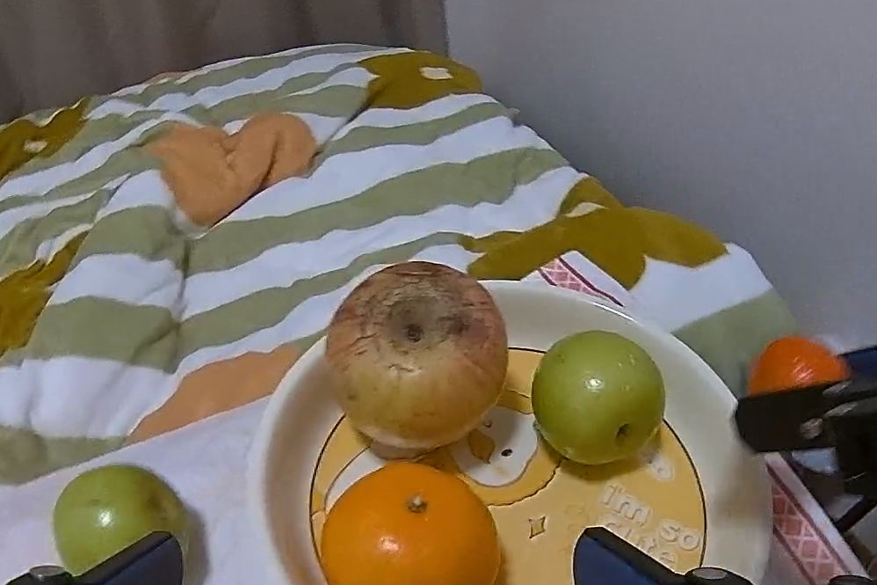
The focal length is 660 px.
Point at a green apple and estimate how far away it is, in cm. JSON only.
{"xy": [596, 394], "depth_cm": 24.0}
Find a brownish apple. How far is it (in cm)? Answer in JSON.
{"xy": [417, 354], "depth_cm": 23.5}
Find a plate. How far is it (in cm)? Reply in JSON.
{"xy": [284, 480], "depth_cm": 25.0}
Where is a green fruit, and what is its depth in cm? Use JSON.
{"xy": [115, 518], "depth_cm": 21.8}
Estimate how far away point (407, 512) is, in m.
0.203
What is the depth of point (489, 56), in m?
1.088
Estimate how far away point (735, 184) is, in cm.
70.3
